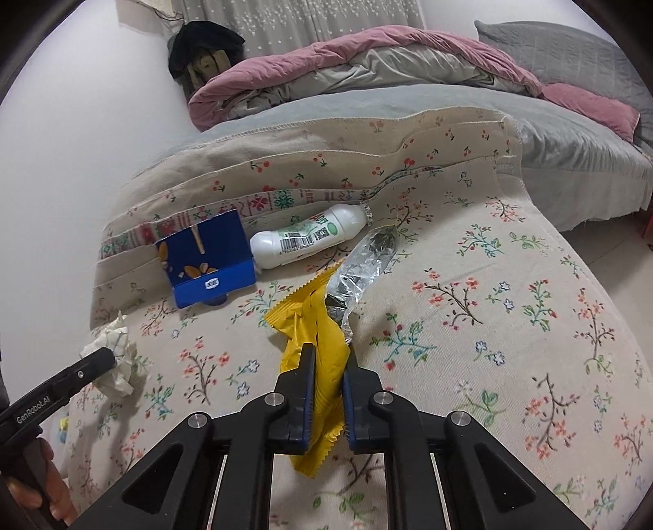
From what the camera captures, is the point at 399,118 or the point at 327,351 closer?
the point at 327,351

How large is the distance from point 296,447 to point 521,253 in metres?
0.23

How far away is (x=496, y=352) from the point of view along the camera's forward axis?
13.6 centimetres

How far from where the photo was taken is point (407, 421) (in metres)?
0.06

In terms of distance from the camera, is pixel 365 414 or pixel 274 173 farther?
pixel 274 173

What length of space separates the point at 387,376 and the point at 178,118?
235.3 centimetres

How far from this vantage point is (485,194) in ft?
0.80

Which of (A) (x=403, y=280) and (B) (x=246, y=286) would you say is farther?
(B) (x=246, y=286)

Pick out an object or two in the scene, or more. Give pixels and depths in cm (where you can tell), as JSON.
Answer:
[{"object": "clear plastic wrapper", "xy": [363, 265]}, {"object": "floral bedspread", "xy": [510, 326], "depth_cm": 14.3}, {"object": "yellow wrapper", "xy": [320, 345], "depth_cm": 10.3}]

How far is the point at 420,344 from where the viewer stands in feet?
0.51

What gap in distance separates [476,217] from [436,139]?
9.1cm

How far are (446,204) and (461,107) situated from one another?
115mm

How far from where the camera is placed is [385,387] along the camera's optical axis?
0.465 ft

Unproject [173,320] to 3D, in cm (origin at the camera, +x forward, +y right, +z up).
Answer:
(21.8, -15.6, -3.4)

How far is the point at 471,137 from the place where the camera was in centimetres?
20.6

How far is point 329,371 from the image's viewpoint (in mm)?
93

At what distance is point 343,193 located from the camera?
0.23 metres

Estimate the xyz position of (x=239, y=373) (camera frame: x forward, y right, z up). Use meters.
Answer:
(0.166, -0.064, -0.063)
